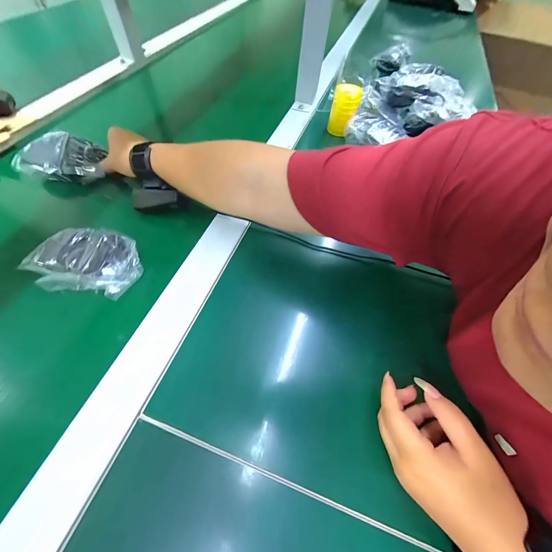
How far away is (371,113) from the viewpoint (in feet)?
1.50

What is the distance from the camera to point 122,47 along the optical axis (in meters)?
0.60

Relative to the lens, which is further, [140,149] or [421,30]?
[421,30]

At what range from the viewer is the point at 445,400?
0.21 metres

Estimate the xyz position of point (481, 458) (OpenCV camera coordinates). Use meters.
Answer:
(0.147, 0.131, 0.176)

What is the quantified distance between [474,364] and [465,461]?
8.1 cm

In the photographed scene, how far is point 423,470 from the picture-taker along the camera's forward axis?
0.584ft

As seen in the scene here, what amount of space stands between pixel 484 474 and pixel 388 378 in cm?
8.3

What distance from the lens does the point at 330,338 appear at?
1.394 ft

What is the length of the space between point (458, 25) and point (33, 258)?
1.47m

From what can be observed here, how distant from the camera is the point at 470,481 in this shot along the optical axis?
16.5 cm

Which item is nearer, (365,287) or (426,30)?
(365,287)

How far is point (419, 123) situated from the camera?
0.46 m

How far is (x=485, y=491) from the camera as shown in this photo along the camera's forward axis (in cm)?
16.2

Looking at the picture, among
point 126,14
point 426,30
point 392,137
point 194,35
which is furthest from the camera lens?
point 426,30

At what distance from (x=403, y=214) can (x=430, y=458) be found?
7.14 inches

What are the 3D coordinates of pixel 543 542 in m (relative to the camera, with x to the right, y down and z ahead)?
(0.166, 0.166, 0.153)

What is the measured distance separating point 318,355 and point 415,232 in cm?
30.3

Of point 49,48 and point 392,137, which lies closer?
point 392,137

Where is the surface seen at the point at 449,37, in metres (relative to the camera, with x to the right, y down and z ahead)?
(0.674, -0.925, 0.954)

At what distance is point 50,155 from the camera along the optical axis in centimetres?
37.1

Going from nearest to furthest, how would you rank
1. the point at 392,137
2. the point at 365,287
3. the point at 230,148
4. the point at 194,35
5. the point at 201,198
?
1. the point at 230,148
2. the point at 201,198
3. the point at 365,287
4. the point at 392,137
5. the point at 194,35

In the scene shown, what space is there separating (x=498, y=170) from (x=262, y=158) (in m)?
0.19
